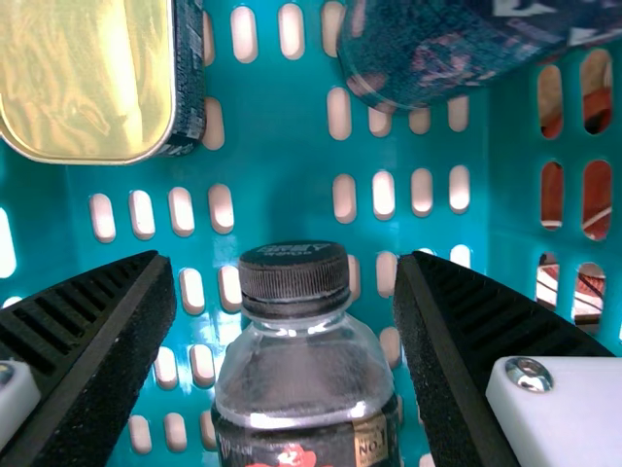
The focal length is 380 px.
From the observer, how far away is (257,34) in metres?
0.162

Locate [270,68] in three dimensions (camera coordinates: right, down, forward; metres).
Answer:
(-0.018, -0.069, 0.164)

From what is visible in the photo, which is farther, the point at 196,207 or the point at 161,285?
the point at 196,207

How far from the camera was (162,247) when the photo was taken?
0.174m

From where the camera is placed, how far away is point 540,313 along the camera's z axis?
87 millimetres

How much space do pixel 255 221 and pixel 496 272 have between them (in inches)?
4.52

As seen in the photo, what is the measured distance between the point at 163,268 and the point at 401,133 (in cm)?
11.7

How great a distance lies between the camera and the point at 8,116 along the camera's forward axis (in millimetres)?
117

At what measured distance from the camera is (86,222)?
0.559 ft

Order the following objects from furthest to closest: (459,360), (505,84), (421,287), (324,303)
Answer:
(505,84) > (324,303) > (421,287) > (459,360)

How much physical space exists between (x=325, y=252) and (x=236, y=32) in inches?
4.05

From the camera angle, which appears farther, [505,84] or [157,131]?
[505,84]

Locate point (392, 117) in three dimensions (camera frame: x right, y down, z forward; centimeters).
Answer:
(3.6, -4.9, 17.0)

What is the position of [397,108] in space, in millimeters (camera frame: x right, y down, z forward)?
(35, -48, 153)

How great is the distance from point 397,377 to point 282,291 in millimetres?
103

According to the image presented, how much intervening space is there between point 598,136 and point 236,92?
0.135m

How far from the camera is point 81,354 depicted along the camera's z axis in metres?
0.076

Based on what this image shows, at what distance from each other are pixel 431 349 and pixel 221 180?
121 millimetres

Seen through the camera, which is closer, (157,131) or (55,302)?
(55,302)

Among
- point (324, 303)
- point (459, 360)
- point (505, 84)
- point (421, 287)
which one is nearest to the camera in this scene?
point (459, 360)

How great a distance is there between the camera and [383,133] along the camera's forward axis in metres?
0.171

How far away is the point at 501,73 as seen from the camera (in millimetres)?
89

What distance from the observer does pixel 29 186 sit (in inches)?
5.90
